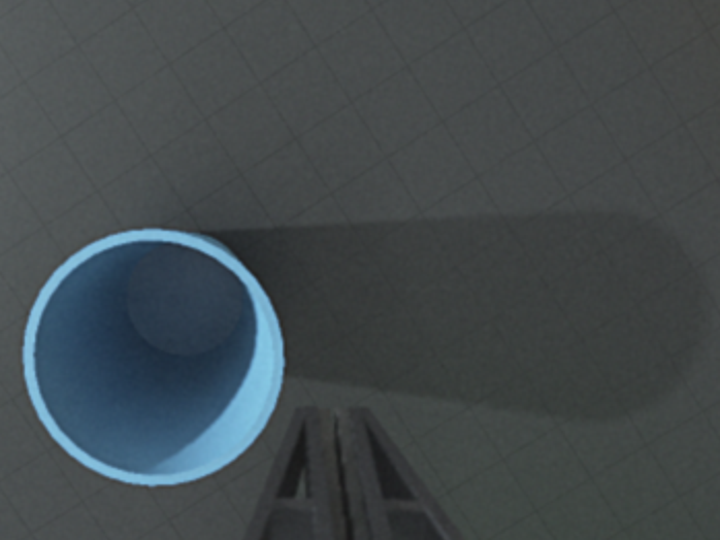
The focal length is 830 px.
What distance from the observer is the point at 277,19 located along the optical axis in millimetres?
337

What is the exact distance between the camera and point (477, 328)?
36.6cm

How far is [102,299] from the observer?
308 mm

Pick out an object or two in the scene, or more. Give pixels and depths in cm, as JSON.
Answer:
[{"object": "cup", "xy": [153, 357], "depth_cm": 33.7}]

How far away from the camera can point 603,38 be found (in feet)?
1.16

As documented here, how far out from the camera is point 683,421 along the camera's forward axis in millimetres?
383

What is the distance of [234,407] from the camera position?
0.28 metres

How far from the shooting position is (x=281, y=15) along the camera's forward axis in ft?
1.10

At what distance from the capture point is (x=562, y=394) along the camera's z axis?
375mm
